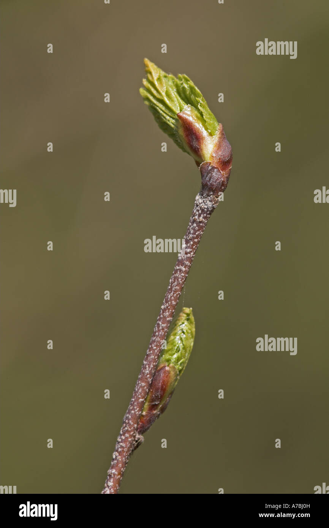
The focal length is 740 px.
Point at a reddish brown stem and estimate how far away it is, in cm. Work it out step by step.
Location: (168, 308)
Endpoints: (107, 493), (226, 139)
Span in pixels = √((226 − 107)² + (493 − 139)²) = 373 px
Real span ≈ 2.6 cm
Depth = focal length × real span ÷ span in pixels = 740 × 2.6 ÷ 373 = 5.2 cm
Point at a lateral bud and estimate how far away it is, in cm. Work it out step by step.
Location: (168, 370)
Endpoints: (136, 446), (190, 309)
Span in pixels = √((190 − 136)² + (446 − 309)²) = 147 px
Real span ≈ 1.1 cm
Depth = focal length × real span ÷ span in pixels = 740 × 1.1 ÷ 147 = 5.5 cm
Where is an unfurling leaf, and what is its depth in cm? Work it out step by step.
Location: (187, 119)
Endpoints: (144, 59), (229, 174)
Span in pixels = √((229 − 144)² + (174 − 59)²) = 143 px
Real span ≈ 1.1 cm
Depth = focal length × real span ÷ span in pixels = 740 × 1.1 ÷ 143 = 5.7 cm
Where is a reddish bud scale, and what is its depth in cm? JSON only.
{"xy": [158, 396], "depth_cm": 5.6}
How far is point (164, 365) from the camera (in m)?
0.056
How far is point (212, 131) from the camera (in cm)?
5.5
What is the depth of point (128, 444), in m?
0.053
